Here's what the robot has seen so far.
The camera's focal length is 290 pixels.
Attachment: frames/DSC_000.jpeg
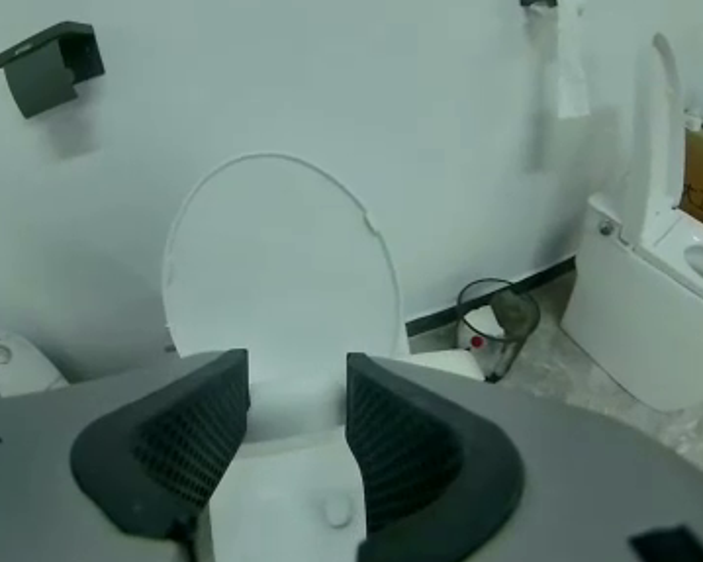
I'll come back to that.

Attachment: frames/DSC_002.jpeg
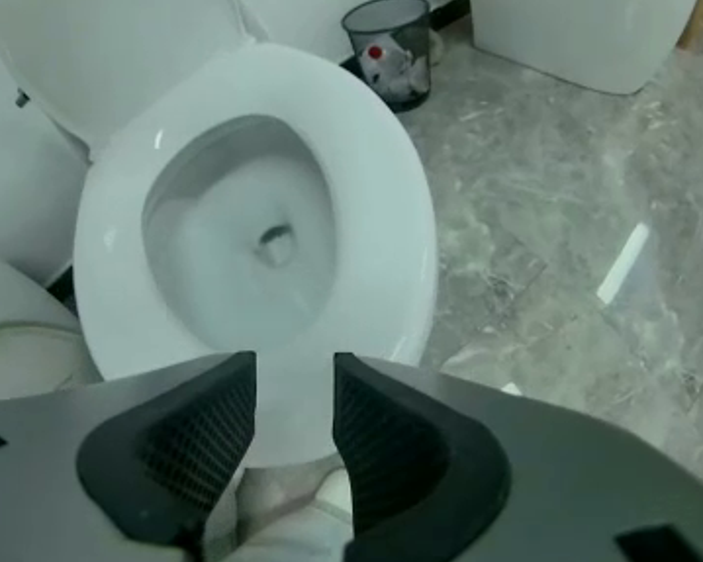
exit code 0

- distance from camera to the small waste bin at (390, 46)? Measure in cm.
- Close to 60.1 cm.
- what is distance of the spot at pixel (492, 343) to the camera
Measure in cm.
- I'd say 53.6 cm.
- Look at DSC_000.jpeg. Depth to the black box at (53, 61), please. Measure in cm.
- 23.5 cm, roughly.
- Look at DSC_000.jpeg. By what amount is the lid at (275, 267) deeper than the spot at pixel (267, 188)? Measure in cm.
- It's 5.3 cm deeper.
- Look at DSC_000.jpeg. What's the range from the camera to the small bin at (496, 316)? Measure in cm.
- Estimated at 102.8 cm.
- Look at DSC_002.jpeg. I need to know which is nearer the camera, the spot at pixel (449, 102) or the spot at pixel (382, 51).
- The nearer one is the spot at pixel (382, 51).
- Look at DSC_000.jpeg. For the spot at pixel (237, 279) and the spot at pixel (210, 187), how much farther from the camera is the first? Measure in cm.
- 6.9 cm farther.
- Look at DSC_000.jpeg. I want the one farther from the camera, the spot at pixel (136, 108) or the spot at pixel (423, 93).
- It's the spot at pixel (423, 93).
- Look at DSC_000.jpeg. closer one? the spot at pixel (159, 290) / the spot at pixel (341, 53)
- The spot at pixel (341, 53) is closer to the camera.
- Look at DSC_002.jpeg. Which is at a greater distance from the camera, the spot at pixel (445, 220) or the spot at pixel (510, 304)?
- Farther: the spot at pixel (445, 220)
